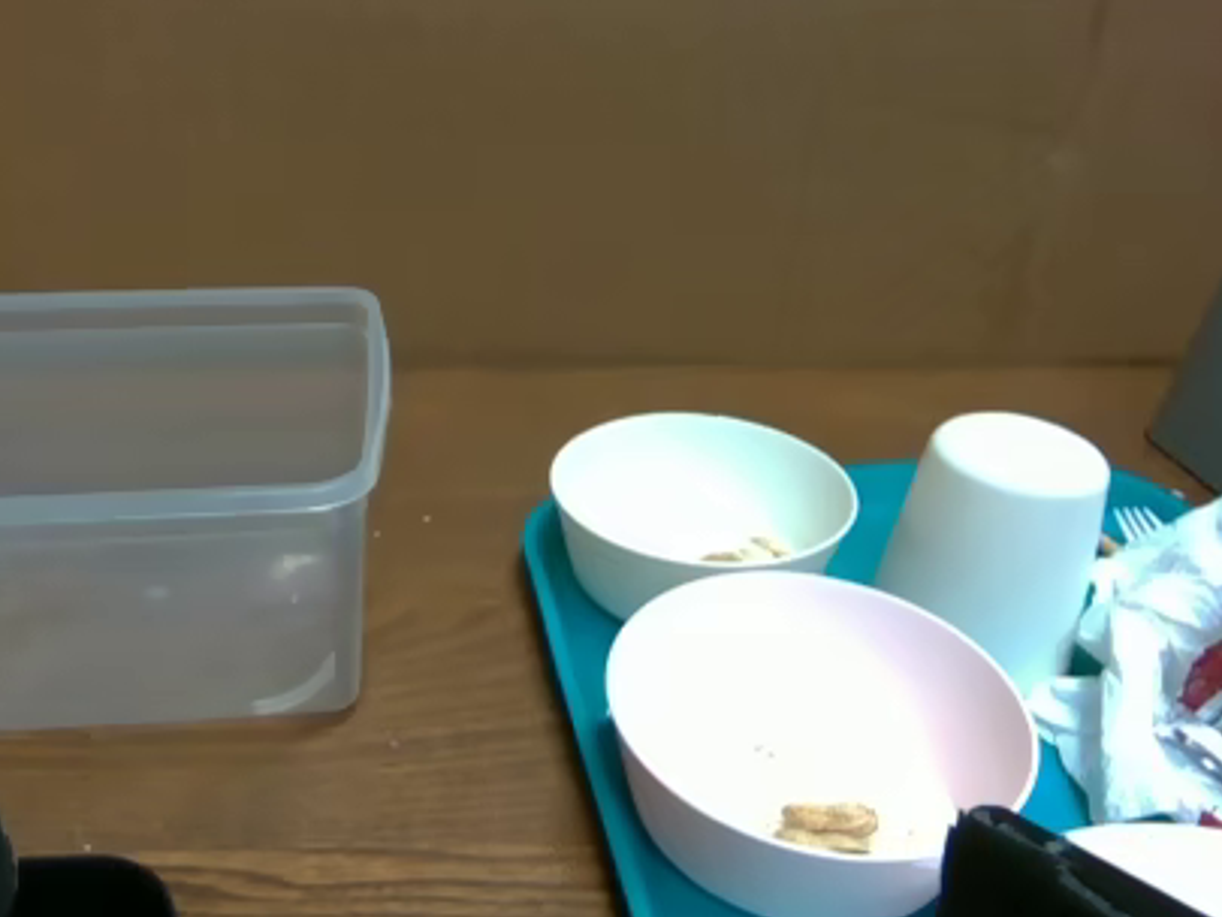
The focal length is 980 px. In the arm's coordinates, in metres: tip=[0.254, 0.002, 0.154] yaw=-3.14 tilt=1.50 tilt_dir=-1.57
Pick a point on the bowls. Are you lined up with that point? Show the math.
Bowls: at (704, 508)
Where the gripper would land, going straight down: below the image
Gap right in the image ≈ 0.105 m
Gap up in the image ≈ 0.321 m
Image right, in the arm's axes = (cos(yaw), sin(yaw)) = (cos(-3.14), sin(-3.14)) = (-1.000, -0.002)
Image up, in the arm's axes = (-sin(yaw), cos(yaw)) = (0.002, -1.000)
Move = gap right · image right + gap up · image up = 0.105 · (-1.000, -0.002) + 0.321 · (0.002, -1.000) = (-0.104, -0.321) m
Target = tip + move = (0.254, 0.002) + (-0.104, -0.321) = (0.150, -0.319) m
Length of the move = √((-0.104)² + (-0.321)²) = 0.337 m
Lined up (within 0.02 m)? 0.337 ≥ 0.02, so no
